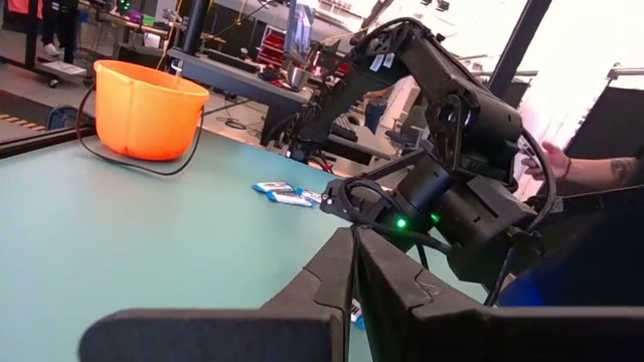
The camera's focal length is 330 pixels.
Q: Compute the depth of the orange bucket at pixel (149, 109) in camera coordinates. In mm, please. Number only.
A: 510
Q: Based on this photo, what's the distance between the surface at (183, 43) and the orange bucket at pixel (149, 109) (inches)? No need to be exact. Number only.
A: 28
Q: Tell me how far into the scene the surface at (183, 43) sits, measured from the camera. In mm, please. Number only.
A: 1089
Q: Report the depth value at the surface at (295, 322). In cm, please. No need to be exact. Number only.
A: 3
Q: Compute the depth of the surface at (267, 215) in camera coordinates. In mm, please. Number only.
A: 545
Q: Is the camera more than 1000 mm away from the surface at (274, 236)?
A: No
